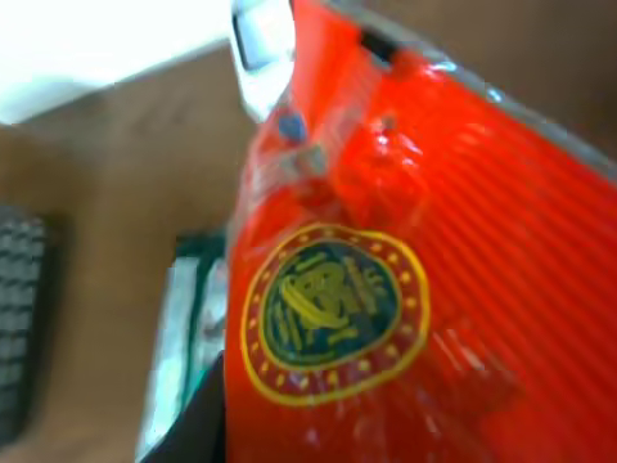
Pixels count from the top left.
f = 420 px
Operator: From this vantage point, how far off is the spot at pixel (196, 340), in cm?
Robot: 43.9
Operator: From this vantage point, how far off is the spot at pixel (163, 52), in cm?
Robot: 60.1
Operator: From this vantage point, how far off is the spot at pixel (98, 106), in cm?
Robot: 70.0
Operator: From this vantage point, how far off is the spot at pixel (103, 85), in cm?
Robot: 70.9
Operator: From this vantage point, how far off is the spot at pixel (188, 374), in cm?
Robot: 43.6
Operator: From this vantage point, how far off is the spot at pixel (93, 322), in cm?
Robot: 56.2
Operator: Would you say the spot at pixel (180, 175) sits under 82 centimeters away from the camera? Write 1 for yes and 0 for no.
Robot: 1
